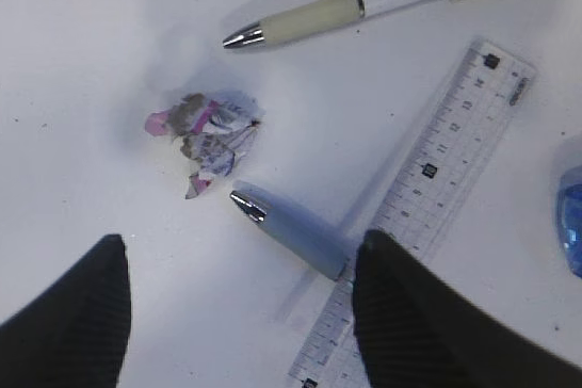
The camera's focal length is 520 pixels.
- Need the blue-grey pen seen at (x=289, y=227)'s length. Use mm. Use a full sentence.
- The estimated length of the blue-grey pen seen at (x=289, y=227) is 54 mm.
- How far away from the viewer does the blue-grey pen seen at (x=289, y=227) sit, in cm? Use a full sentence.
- From the lens, the blue-grey pen seen at (x=289, y=227) is about 21.4 cm away.
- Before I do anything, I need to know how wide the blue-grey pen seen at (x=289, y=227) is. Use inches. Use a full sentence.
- The true width of the blue-grey pen seen at (x=289, y=227) is 0.5 in.
